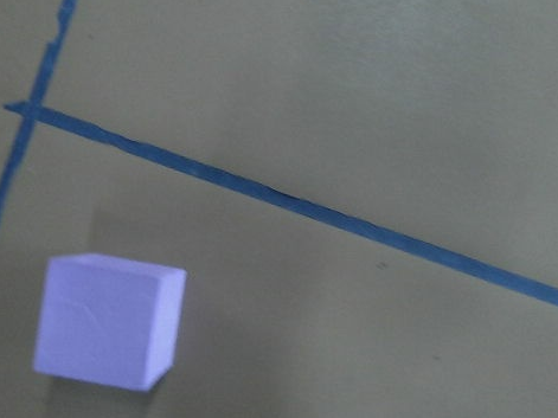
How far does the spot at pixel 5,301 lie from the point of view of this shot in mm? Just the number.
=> 349
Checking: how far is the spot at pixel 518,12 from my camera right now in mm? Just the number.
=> 342
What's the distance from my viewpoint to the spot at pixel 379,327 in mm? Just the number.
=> 335
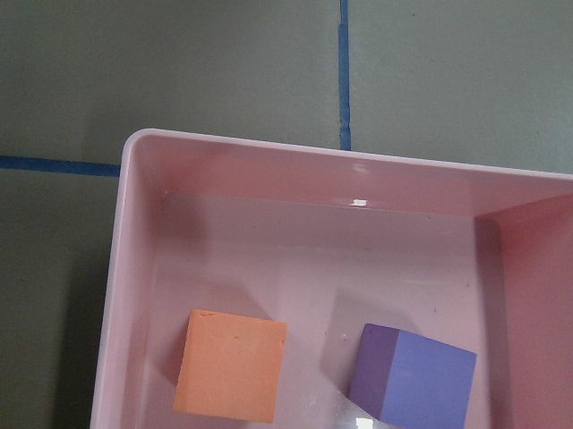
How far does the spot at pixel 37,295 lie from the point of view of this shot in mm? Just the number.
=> 303
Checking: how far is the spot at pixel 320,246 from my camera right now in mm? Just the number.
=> 350
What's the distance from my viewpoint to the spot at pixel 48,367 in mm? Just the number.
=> 295
